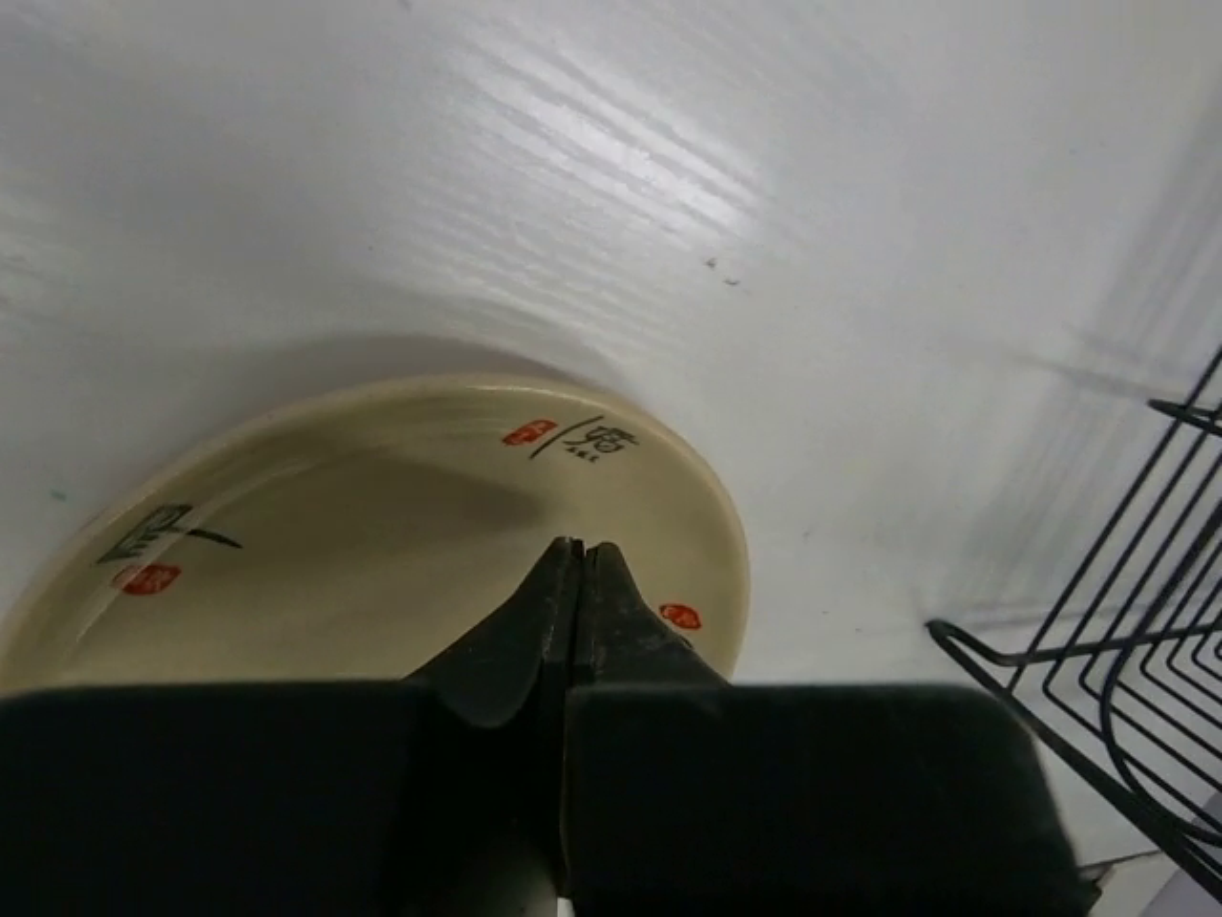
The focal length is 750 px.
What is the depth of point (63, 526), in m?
0.117
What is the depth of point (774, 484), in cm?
19.0
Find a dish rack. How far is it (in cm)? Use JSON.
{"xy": [1114, 682], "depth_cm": 37.2}
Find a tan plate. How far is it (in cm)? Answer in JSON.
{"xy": [346, 533], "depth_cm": 13.7}
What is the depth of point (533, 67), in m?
0.119
